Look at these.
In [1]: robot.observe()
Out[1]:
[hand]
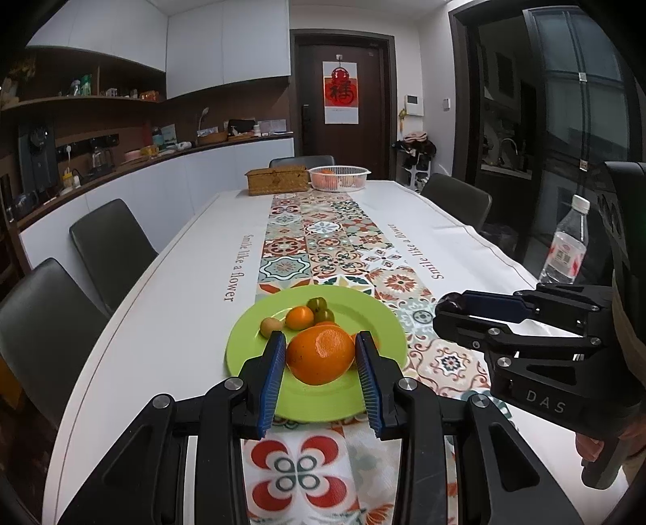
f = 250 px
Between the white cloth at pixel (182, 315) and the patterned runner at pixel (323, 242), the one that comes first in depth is the white cloth.
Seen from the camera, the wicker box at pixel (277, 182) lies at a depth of 0.958 m.
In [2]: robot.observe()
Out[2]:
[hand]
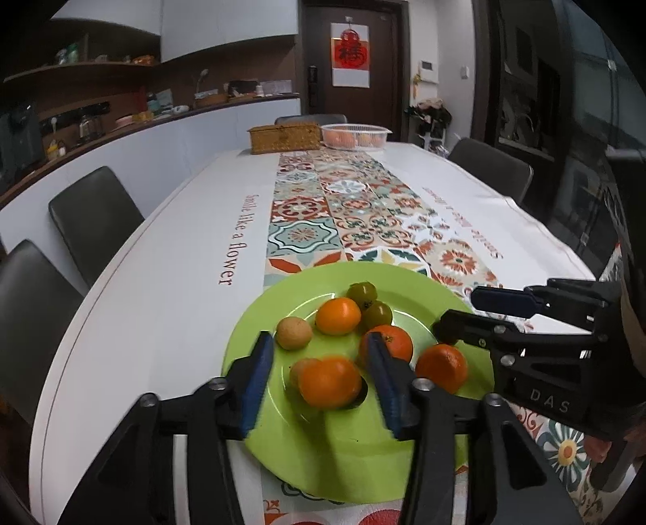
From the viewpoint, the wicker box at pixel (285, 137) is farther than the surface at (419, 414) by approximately 0.711 m.
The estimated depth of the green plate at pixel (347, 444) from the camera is 0.134 m.
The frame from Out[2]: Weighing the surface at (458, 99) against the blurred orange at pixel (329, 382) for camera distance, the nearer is the blurred orange at pixel (329, 382).
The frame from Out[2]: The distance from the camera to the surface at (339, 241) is 0.329 m.
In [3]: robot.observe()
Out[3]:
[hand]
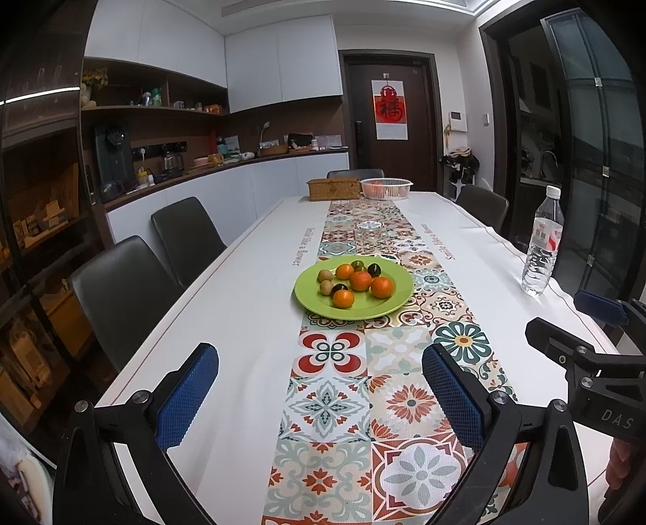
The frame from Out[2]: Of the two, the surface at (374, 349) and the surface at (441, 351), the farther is the surface at (441, 351).
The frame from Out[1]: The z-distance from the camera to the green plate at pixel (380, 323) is 0.314 m.
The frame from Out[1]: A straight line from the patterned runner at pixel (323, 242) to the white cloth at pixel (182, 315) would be 0.337 m long.
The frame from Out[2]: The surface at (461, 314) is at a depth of 0.139 m.
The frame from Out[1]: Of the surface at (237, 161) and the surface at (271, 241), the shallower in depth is the surface at (271, 241).
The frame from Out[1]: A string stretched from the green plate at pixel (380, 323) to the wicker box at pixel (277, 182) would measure 0.821 m.
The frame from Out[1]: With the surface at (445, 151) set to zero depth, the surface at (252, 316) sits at -1.384 m.
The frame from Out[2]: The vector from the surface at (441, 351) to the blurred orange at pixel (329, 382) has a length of 0.083 m.
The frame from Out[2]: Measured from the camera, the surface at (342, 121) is 1.027 m away.
